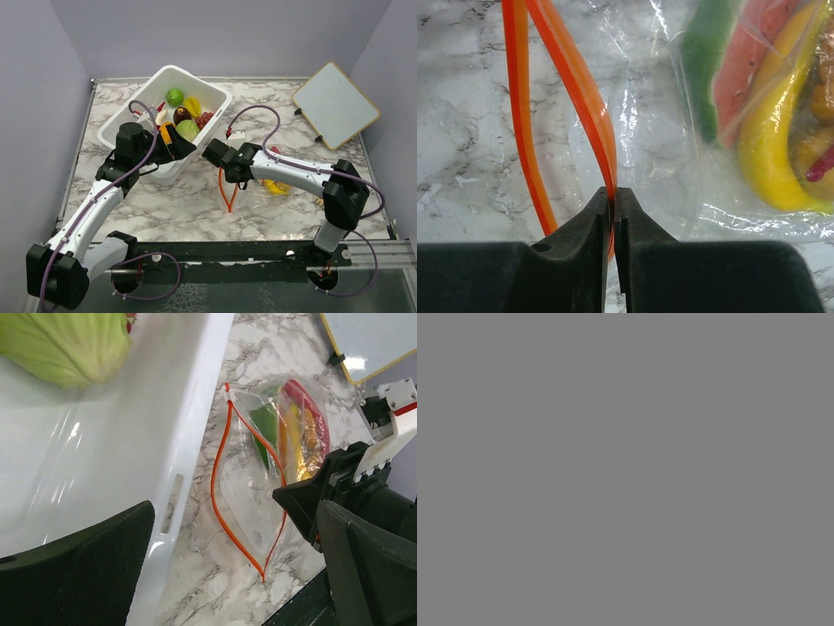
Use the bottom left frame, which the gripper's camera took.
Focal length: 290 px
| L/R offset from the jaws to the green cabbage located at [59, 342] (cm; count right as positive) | -12.7 |
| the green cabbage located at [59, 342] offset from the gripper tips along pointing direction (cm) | 12.0 |
